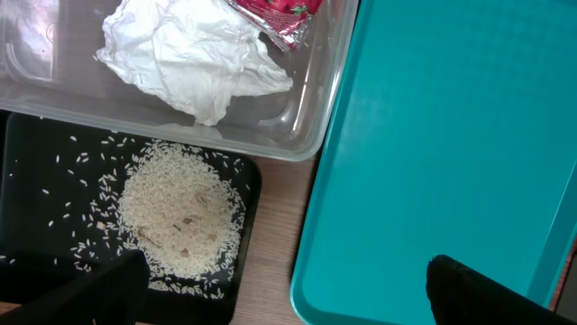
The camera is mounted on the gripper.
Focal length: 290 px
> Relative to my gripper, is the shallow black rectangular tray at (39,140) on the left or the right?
left
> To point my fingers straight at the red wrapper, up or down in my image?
up
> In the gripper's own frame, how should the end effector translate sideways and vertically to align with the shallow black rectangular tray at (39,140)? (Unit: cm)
left: 25.2, down: 3.5
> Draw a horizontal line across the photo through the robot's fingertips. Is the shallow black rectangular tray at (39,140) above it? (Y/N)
Y.
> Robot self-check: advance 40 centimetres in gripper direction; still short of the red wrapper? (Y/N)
N.
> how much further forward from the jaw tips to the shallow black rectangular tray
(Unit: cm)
20.0
